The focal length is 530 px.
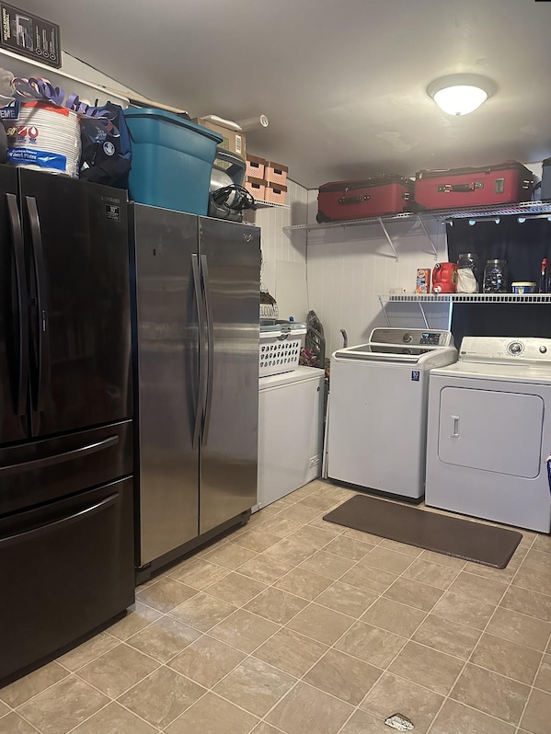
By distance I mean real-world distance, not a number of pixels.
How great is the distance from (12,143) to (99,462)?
45.2 inches

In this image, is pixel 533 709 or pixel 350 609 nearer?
pixel 533 709

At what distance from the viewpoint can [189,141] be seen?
7.66 feet

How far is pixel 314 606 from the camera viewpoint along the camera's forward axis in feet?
7.41

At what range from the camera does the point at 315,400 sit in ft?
12.0

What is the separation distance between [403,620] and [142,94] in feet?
9.84

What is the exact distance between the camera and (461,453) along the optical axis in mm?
3207

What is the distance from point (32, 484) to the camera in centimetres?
174

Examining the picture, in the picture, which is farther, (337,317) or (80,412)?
(337,317)

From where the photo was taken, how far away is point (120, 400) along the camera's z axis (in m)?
2.07

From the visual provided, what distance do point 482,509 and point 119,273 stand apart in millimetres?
2499

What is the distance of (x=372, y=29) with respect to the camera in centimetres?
228

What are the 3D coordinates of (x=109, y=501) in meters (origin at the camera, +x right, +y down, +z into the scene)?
(-0.64, 0.52, 2.03)

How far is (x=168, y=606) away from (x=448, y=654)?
1.14m

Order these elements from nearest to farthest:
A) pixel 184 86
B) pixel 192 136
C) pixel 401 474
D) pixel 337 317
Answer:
pixel 192 136, pixel 184 86, pixel 401 474, pixel 337 317

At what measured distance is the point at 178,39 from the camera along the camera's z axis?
243cm

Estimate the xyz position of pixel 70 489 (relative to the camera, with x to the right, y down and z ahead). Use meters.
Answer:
(-0.73, 0.44, 1.87)

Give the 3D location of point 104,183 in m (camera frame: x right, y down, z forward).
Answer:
(-0.66, -0.71, 2.05)

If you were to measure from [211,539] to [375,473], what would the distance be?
1.26m

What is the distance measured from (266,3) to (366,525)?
2628 millimetres

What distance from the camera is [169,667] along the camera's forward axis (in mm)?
1857

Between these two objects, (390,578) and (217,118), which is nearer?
(390,578)

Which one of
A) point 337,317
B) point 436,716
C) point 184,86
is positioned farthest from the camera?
point 337,317
